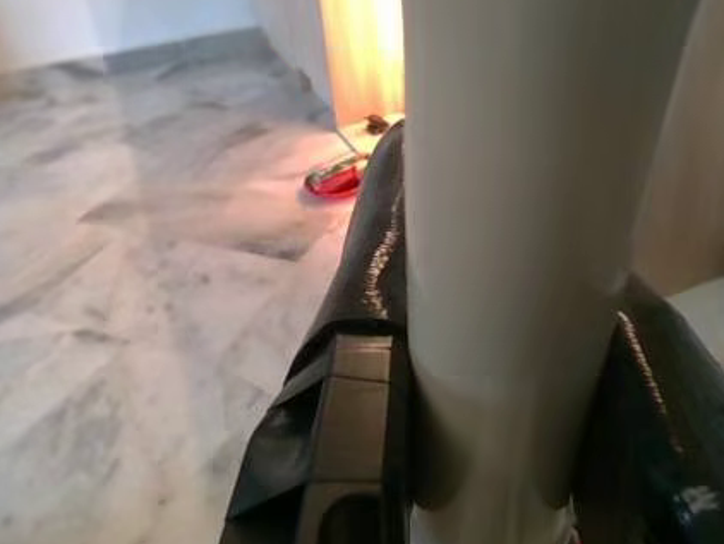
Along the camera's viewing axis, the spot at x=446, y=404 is 0.069 m out.
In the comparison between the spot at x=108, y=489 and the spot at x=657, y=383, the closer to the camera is the spot at x=657, y=383.
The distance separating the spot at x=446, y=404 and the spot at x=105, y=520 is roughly 1.065 m.
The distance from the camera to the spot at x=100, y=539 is 0.995 m.
